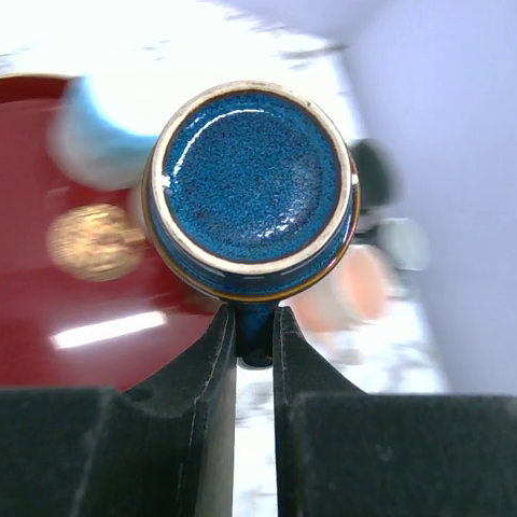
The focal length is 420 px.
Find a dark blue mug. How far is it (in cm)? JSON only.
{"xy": [250, 185], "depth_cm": 10.5}
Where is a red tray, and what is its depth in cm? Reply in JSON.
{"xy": [4, 307], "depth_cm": 31.2}
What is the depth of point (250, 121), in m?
0.107
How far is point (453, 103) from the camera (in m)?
0.632
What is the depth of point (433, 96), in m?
0.653
